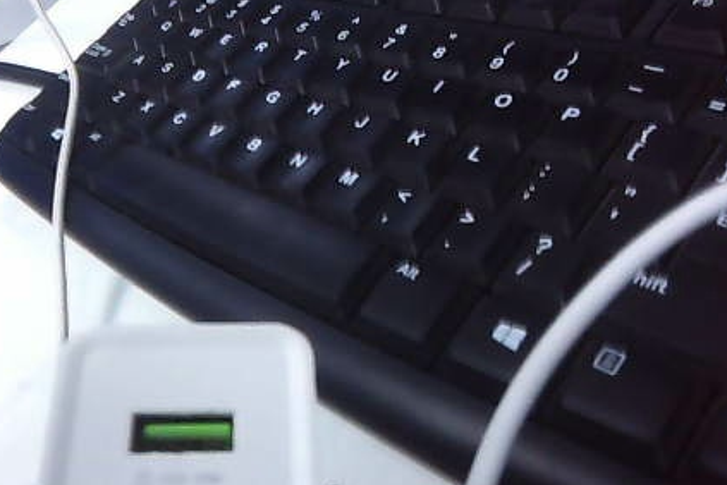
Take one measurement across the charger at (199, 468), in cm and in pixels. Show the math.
True size ~ 3.1 cm
Endpoints: (42, 468), (315, 468)
Size in the image = 315 - 42 = 273 px
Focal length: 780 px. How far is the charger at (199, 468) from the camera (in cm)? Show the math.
Distance = focal length * true size / size in the image = 780 * 3.1 / 273 = 8.9 cm
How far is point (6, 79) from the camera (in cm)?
39.2
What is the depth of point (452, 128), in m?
0.20
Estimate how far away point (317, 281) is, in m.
0.19
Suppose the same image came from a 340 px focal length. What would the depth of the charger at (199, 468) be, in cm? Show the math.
Distance = focal length * true size / size in the image = 340 * 3.1 / 273 = 3.9 cm
